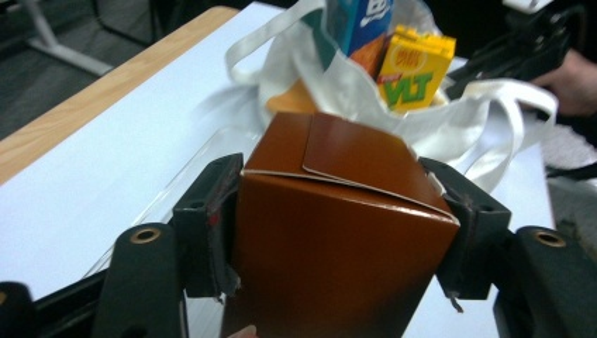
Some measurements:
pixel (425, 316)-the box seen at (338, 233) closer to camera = box seen at (338, 233)
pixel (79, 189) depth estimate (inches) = 11.2
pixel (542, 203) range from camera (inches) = 13.0
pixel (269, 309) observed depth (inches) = 3.4
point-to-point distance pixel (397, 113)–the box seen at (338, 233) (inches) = 12.3
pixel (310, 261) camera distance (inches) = 3.1
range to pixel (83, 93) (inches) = 15.8
